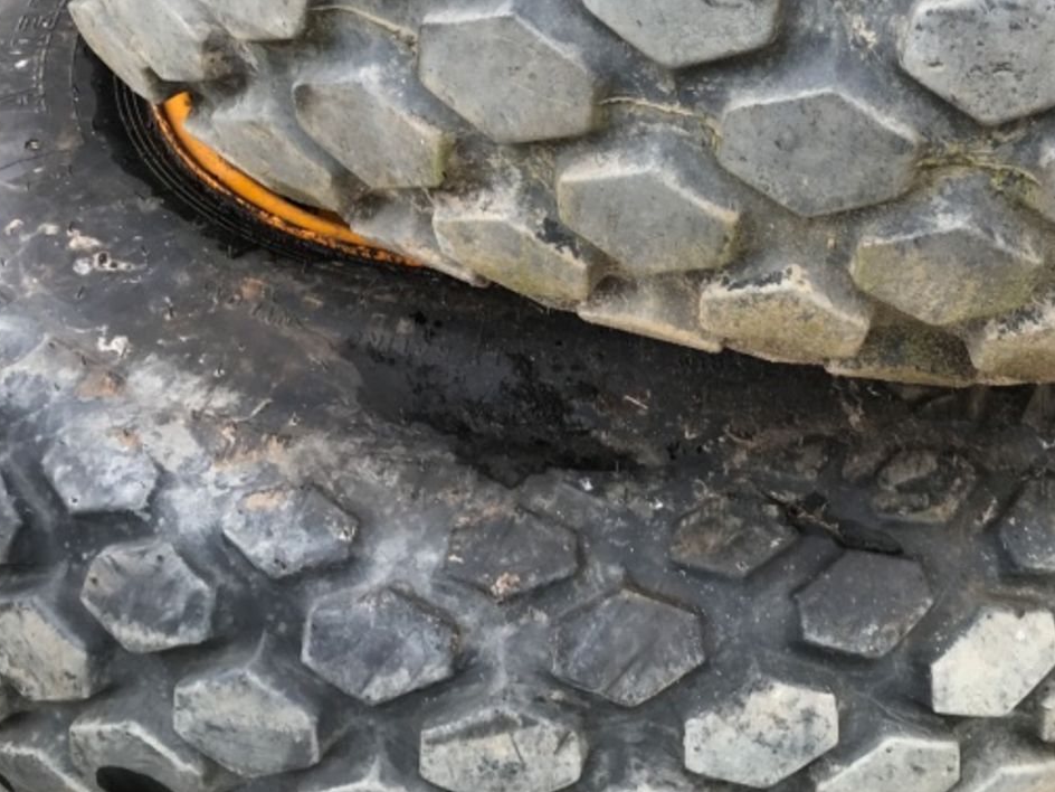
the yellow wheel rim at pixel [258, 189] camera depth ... 106 centimeters
